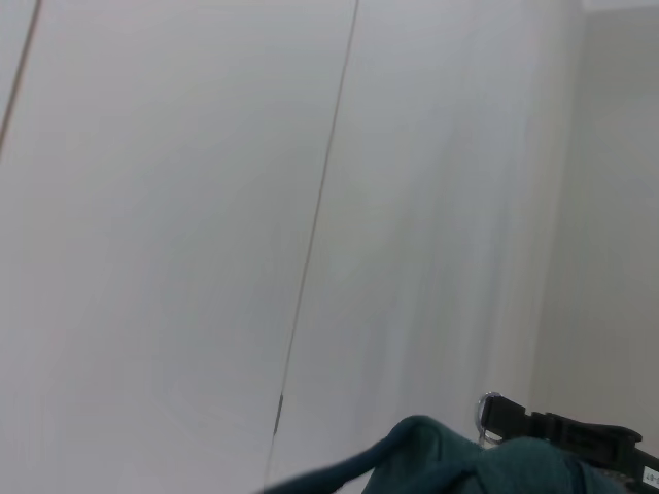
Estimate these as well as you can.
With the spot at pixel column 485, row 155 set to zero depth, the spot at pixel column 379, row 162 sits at -0.352 metres.
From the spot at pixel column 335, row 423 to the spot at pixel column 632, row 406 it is 1.054 metres.
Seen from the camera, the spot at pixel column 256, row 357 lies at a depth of 0.654 metres.
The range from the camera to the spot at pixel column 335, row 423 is 0.794 metres.
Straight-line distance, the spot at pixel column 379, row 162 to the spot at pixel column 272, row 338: 0.303 metres.
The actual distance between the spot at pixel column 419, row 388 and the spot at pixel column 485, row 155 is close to 0.469 metres.
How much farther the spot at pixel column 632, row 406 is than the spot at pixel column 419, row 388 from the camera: 0.523 metres.
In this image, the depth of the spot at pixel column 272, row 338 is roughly 0.674 metres.
